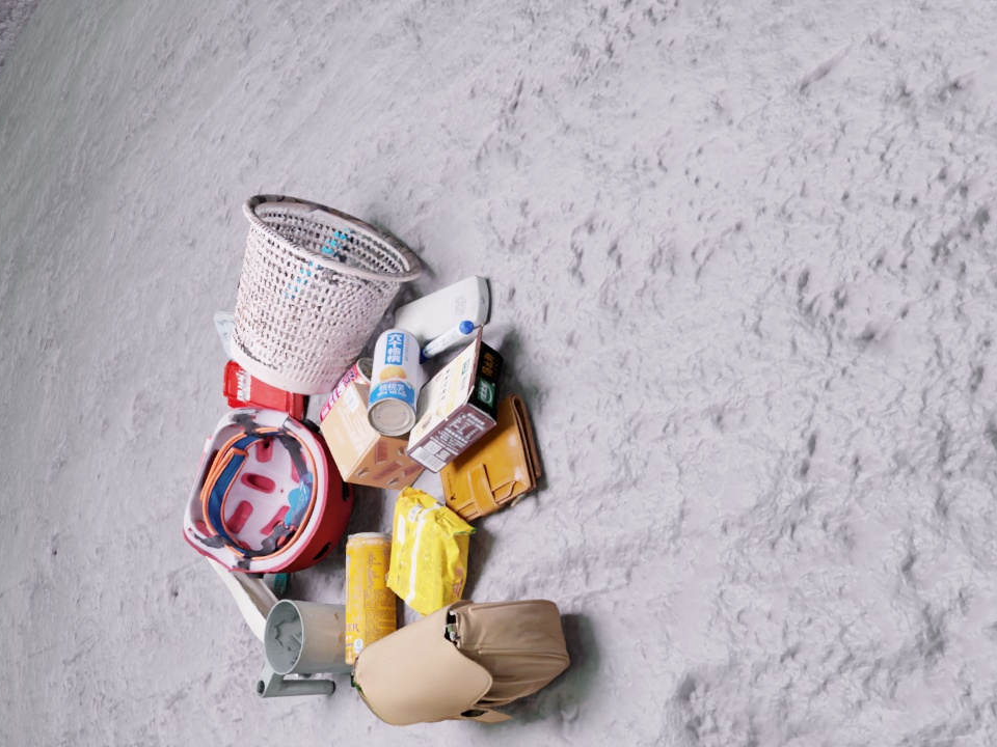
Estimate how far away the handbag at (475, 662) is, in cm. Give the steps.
Opposite edges: (353, 666), (570, 659)
True size parallel to the image plane ≈ 20.4 cm
Size in the image = √((570 - 353)² + (666 - 659)²) = 217 px
Focal length ≈ 950 px
Distance from the camera = focal length × true size / size in the image = 950 × 20.4 / 217 = 89.3 cm
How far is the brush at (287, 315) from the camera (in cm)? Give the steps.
Opposite edges: (238, 315), (325, 316)
True size parallel to the image plane ≈ 12.3 cm
Size in the image = √((325 - 238)² + (316 - 315)²) = 87 px
Distance from the camera = focal length × true size / size in the image = 950 × 12.3 / 87 = 134.3 cm
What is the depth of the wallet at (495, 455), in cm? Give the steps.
Opposite edges: (528, 410), (446, 504)
True size parallel to the image plane ≈ 13.2 cm
Size in the image = √((528 - 446)² + (504 - 410)²) = 125 px
Distance from the camera = focal length × true size / size in the image = 950 × 13.2 / 125 = 100.3 cm
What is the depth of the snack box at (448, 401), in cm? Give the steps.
Opposite edges: (406, 454), (502, 360)
True size parallel to the image plane ≈ 14.3 cm
Size in the image = √((502 - 406)² + (454 - 360)²) = 134 px
Distance from the camera = focal length × true size / size in the image = 950 × 14.3 / 134 = 101.4 cm
